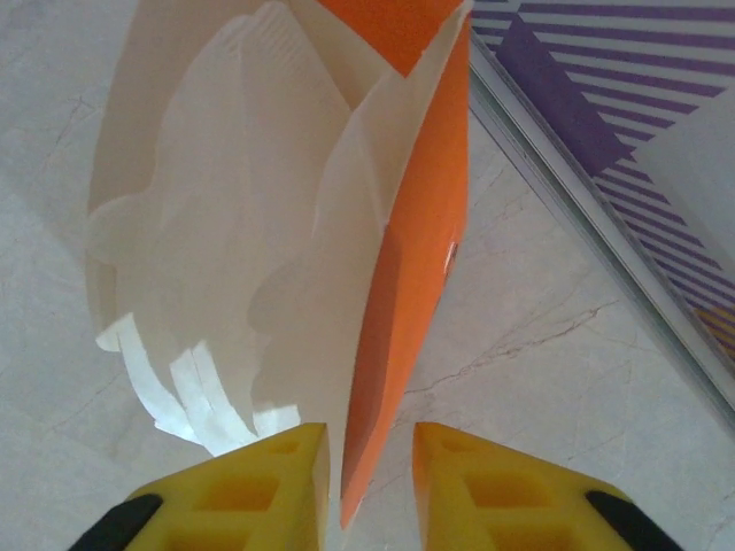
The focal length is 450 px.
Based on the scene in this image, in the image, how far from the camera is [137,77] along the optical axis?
0.663 feet

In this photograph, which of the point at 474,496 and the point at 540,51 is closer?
the point at 474,496

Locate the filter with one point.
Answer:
(219, 230)

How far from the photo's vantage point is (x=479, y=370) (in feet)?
0.614

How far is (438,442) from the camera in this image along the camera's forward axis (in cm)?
7.9

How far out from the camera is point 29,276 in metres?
0.193

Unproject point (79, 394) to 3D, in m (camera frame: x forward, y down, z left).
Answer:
(0.188, 0.049, 0.118)

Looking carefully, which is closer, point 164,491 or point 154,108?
point 164,491

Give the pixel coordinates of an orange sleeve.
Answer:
(419, 253)

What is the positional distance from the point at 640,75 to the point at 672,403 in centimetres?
13.7

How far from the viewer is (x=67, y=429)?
0.610 ft

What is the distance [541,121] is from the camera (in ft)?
0.688

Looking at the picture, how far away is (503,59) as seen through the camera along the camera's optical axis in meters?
0.238

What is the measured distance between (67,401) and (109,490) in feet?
0.135

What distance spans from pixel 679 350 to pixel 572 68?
138mm

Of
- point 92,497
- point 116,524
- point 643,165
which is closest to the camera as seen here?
point 116,524

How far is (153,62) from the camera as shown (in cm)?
20.3

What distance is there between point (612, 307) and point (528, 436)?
0.065 metres

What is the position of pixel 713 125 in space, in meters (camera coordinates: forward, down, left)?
(0.172, -0.058, -0.135)
